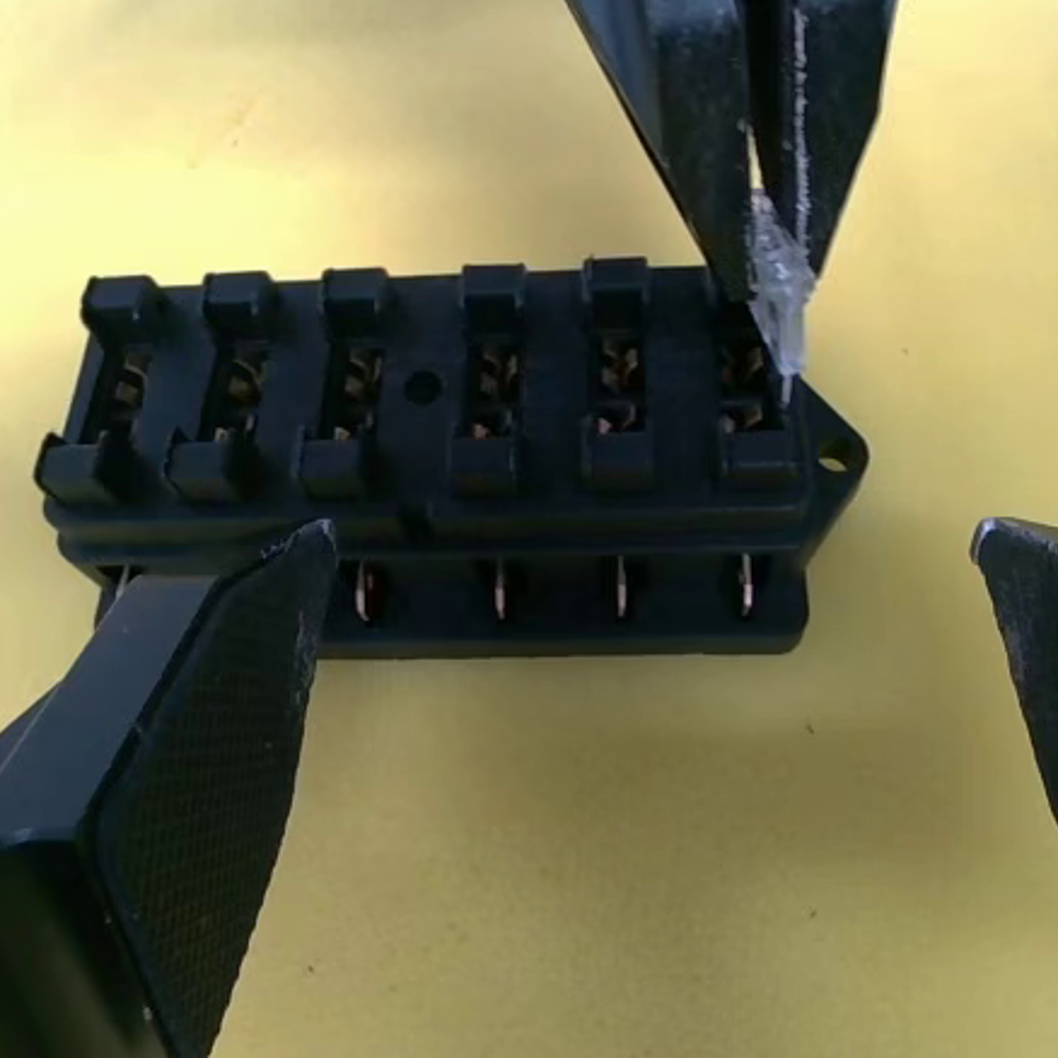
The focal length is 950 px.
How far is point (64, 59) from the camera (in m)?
0.18
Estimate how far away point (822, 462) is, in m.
0.13
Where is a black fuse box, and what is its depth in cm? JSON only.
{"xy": [559, 464], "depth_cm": 10.7}
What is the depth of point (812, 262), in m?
0.09
